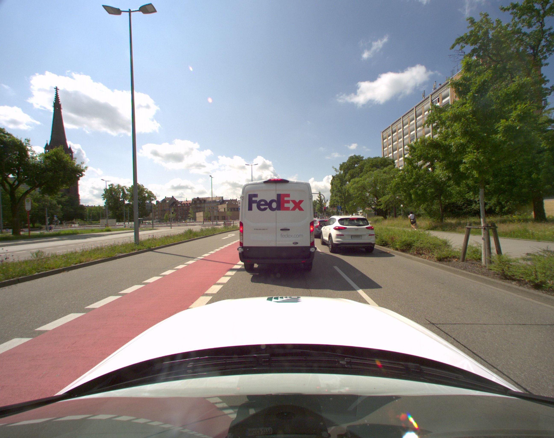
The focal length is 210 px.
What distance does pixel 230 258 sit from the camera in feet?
26.3

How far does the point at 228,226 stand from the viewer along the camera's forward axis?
28.3m

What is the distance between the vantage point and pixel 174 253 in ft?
30.5

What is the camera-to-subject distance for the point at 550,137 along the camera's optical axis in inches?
207

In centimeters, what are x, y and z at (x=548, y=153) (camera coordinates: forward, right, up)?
(1181, 1526, 361)

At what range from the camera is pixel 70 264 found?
644 centimetres

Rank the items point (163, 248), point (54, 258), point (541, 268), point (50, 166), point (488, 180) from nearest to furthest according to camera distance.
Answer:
1. point (541, 268)
2. point (54, 258)
3. point (163, 248)
4. point (488, 180)
5. point (50, 166)

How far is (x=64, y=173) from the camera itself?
2352 centimetres

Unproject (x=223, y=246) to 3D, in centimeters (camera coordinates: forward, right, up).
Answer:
(1155, -322, -157)

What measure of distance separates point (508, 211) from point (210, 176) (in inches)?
2086

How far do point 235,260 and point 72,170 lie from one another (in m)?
28.6

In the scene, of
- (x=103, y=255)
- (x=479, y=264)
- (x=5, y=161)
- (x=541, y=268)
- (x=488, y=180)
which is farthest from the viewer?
(x=5, y=161)

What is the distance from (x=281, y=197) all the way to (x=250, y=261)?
1.80 m

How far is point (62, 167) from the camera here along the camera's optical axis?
23.3 meters

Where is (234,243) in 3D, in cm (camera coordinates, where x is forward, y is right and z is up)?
(1272, -283, -157)

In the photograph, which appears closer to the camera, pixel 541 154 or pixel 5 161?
pixel 541 154

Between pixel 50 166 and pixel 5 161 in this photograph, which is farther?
pixel 50 166

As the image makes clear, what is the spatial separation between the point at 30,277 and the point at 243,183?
6.00 metres

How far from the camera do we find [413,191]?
1609 centimetres

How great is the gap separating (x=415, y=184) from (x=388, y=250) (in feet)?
36.1

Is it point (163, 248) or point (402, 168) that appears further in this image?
point (402, 168)

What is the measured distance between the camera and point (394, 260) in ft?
24.1

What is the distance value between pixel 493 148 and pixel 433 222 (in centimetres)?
1414
